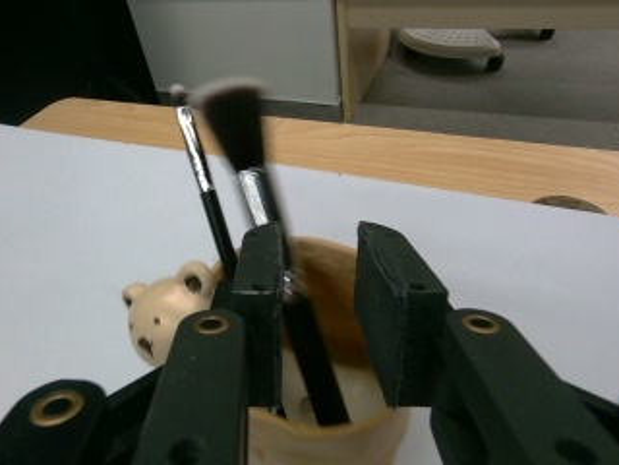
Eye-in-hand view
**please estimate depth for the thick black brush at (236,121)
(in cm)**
13.1 centimeters

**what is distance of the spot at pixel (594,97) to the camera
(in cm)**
144.4 centimeters

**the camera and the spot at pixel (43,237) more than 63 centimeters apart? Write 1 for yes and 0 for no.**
0

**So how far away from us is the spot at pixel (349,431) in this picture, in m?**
0.100 meters

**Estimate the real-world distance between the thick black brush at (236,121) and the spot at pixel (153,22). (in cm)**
151.3 centimeters

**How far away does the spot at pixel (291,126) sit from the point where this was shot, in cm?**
39.2 centimeters

